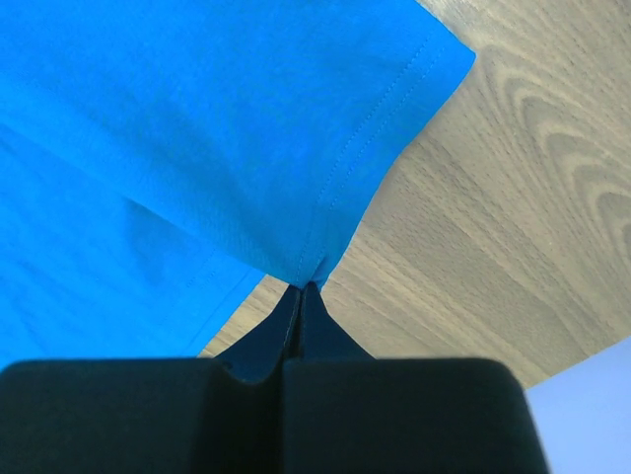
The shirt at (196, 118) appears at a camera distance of 17 cm.
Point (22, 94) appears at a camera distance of 16 cm.
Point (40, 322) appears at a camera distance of 24 cm.
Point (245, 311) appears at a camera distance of 23 cm.
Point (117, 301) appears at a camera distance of 23 cm.
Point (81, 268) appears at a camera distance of 22 cm.
